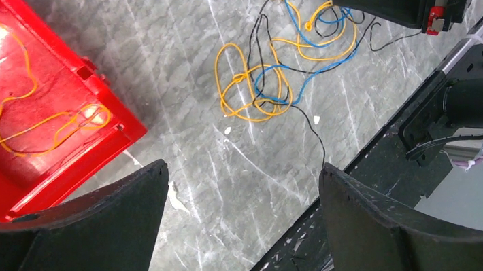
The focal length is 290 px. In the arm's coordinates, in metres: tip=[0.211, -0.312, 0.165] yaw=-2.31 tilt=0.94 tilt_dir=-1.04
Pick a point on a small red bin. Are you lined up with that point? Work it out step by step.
Small red bin: pixel (28, 193)
Spot straight below the gripper: (190, 148)
Offset right in the image ≈ -0.121 m
Offset up in the image ≈ -0.029 m
Image right, in the arm's axes = (cos(yaw), sin(yaw)) = (cos(-2.31), sin(-2.31)) = (-0.674, -0.739)
Image up, in the arm's axes = (-sin(yaw), cos(yaw)) = (0.739, -0.674)
Move = offset right × image right + offset up × image up = -0.121 × (-0.674, -0.739) + (-0.029) × (0.739, -0.674) = (0.060, 0.109) m
Goal = tip + move = (0.211, -0.312) + (0.060, 0.109) = (0.271, -0.203) m
Distance to move = √(0.060² + 0.109²) = 0.124 m
Lined up (within 0.02 m)? 0.124 ≥ 0.02, so no
